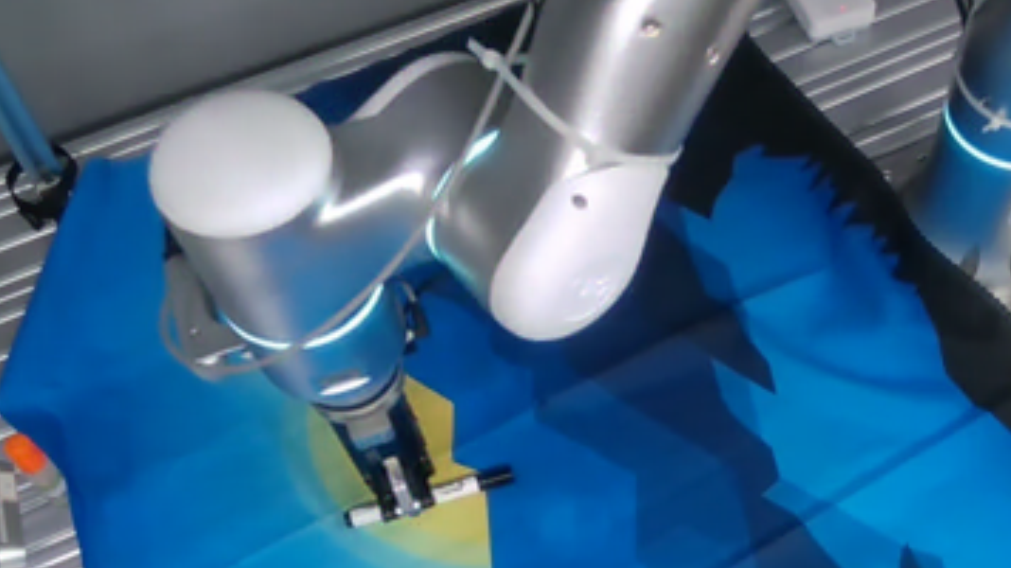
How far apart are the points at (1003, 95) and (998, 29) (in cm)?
5.2
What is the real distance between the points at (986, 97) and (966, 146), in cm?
5.9
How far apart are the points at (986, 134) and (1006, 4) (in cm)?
11.6
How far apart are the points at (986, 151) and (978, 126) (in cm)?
2.4
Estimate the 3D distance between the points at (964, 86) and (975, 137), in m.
0.043
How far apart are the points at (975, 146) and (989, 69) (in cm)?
8.0
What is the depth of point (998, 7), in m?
0.992
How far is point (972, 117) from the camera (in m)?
1.067
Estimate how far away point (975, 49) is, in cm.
102.8
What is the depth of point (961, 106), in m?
1.075
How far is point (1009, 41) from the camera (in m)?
0.990
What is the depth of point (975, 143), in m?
1.084
